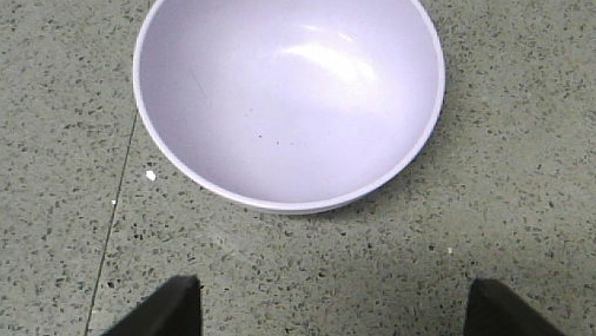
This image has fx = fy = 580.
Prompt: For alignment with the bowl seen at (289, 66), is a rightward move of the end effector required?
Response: no

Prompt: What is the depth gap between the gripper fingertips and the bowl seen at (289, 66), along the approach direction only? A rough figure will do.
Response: 20 centimeters

